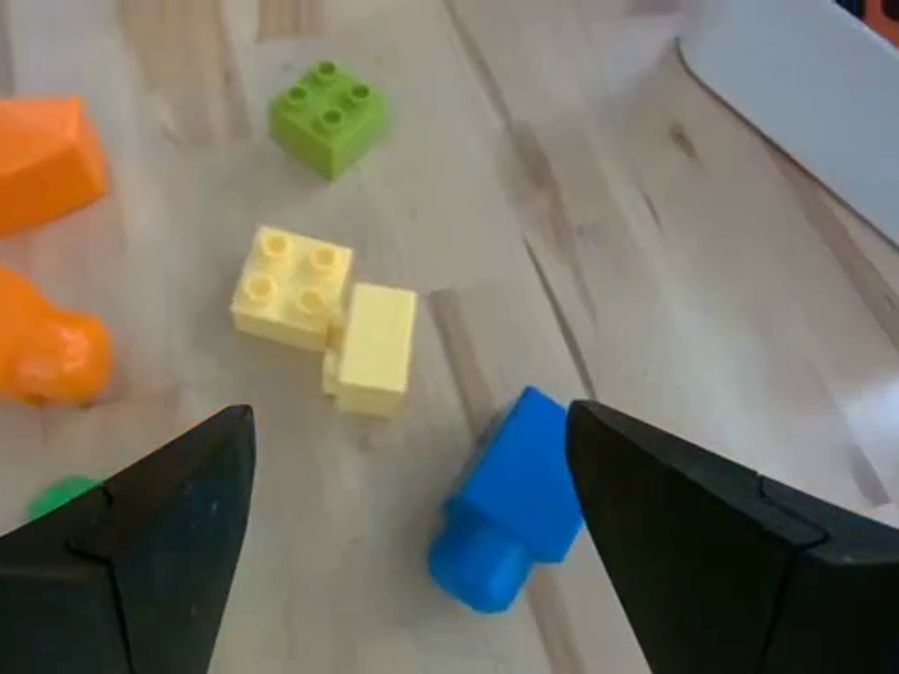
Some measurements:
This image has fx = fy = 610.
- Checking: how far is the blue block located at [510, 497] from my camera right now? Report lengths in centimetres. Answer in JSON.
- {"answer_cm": 16.2}
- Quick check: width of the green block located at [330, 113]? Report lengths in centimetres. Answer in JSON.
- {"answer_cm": 3.7}
